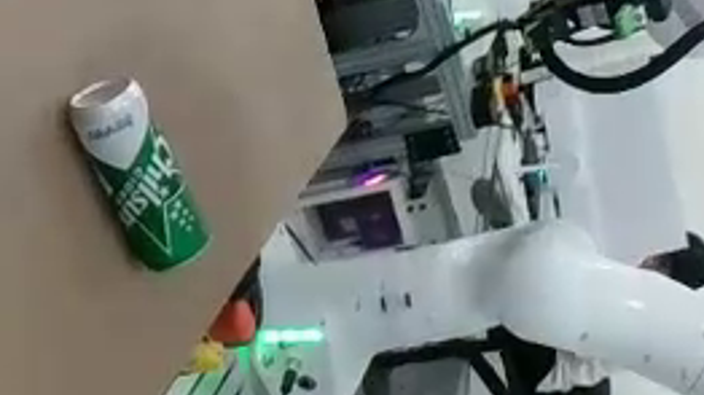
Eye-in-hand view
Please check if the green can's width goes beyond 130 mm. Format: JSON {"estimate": false}
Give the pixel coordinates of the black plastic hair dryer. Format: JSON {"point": null}
